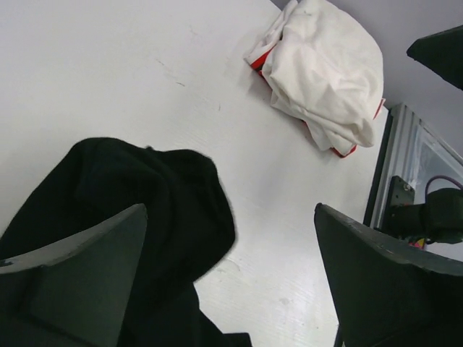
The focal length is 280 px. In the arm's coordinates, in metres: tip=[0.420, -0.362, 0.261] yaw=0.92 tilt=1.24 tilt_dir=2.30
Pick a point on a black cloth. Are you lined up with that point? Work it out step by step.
Black cloth: pixel (105, 175)
Going straight down, the gripper lands at: (139, 242)
Gap right in the image ≈ -0.053 m
Gap up in the image ≈ 0.060 m
Image right, in the arm's axes = (cos(yaw), sin(yaw)) = (cos(0.92), sin(0.92)) = (0.606, 0.796)
Image up, in the arm's axes = (-sin(yaw), cos(yaw)) = (-0.796, 0.606)
Move = gap right × image right + gap up × image up = -0.053 × (0.606, 0.796) + 0.060 × (-0.796, 0.606) = (-0.080, -0.006) m
Target = tip + move = (0.420, -0.362) + (-0.080, -0.006) = (0.340, -0.368) m
Distance to move = √((-0.080)² + (-0.006)²) = 0.080 m
Lined up (within 0.02 m)? 0.080 ≥ 0.02, so no
